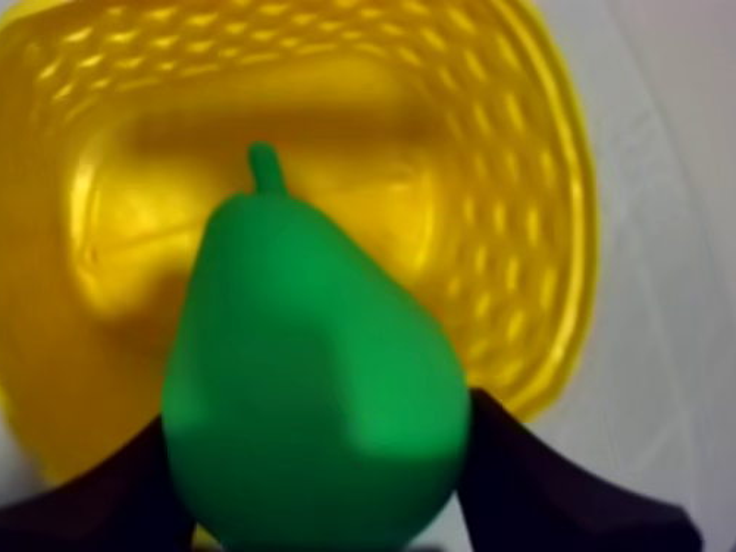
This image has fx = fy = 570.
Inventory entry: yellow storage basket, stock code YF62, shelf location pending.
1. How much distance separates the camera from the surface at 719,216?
Approximately 37.5 centimeters
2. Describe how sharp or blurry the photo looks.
The photo looks soft and somewhat blurry.
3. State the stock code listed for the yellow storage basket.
The stock code listed for the yellow storage basket is YF62.
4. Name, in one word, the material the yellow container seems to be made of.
Plastic
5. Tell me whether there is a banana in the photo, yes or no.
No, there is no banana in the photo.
